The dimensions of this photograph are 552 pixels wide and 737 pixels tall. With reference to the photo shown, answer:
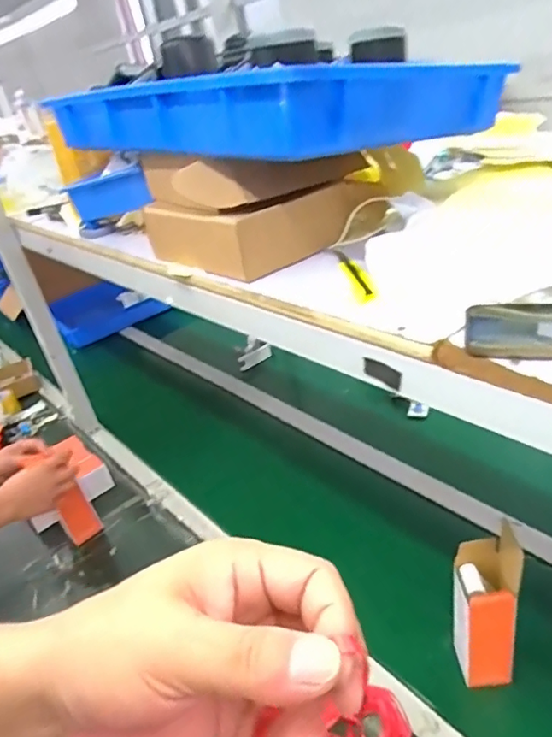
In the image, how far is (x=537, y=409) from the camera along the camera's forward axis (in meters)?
0.369

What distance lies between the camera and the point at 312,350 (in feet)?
1.725

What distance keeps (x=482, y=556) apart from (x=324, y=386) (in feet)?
2.537

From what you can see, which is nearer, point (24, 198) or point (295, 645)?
point (295, 645)

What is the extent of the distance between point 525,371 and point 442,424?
0.849 meters

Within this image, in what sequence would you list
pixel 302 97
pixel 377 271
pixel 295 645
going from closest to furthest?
pixel 295 645, pixel 302 97, pixel 377 271

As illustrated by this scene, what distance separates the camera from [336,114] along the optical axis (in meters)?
0.492

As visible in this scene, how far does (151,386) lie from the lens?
6.329 feet

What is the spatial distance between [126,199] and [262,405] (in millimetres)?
762

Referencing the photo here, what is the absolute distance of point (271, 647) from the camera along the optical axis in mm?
192

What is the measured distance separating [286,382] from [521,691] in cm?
89.0

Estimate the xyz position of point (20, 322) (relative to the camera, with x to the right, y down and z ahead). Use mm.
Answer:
(-1000, -179, 2151)

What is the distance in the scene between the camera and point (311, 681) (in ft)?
0.604

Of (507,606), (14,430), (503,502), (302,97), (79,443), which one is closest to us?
(302,97)

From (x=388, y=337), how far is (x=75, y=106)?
1.729ft

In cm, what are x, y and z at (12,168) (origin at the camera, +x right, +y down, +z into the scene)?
(-53.4, -40.4, 111.1)

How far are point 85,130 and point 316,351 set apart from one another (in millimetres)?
477

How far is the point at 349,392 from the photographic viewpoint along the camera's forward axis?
136.1cm

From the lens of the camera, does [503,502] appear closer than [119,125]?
No

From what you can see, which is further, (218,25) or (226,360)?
(226,360)

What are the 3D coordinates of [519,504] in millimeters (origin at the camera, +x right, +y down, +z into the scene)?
(493, 277, 1113)

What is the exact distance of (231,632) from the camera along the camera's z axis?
19.9cm

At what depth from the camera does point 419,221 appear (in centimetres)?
55.7
